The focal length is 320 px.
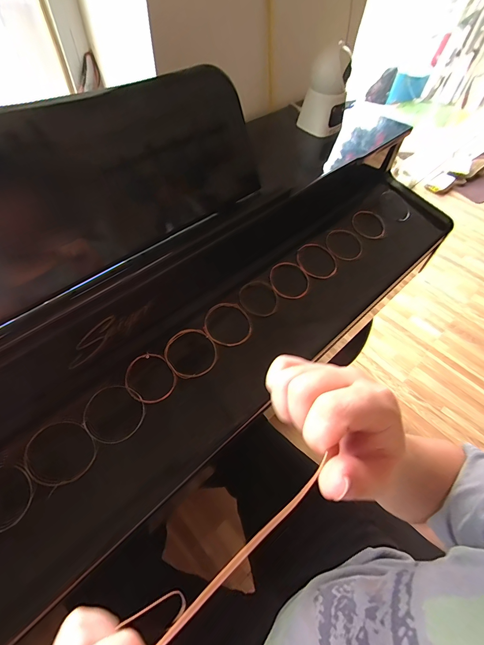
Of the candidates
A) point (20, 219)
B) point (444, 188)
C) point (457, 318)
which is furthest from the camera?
point (444, 188)

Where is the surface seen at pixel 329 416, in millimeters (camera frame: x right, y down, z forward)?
(45, 48, 165)

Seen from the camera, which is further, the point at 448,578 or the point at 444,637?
the point at 448,578

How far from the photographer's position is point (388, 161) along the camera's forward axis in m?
0.68

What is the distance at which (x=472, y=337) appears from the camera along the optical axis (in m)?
1.40

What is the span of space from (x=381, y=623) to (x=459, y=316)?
1.48 m

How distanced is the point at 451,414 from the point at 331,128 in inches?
44.68

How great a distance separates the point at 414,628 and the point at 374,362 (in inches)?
46.36

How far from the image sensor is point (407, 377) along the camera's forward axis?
4.256 feet

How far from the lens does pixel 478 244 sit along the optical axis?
5.348 feet

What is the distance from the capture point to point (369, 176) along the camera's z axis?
697 mm

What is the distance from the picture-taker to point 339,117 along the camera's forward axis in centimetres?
58.2

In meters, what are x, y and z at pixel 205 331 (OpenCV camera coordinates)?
(-0.054, 0.013, 0.468)

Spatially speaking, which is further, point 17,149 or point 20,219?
point 20,219

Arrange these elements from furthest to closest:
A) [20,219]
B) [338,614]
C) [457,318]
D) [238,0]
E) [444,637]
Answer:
[457,318] > [20,219] > [238,0] > [338,614] > [444,637]

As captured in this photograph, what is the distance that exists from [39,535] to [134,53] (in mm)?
1312

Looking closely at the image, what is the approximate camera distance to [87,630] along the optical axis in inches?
6.87

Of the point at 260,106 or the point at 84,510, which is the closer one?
the point at 260,106

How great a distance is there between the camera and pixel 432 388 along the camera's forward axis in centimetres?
127.2

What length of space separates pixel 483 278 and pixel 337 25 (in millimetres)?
1441

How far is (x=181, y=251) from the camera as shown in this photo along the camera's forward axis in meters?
0.82

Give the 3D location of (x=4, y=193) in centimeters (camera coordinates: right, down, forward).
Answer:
(-49.2, -26.6, 64.2)

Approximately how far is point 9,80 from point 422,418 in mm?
1508
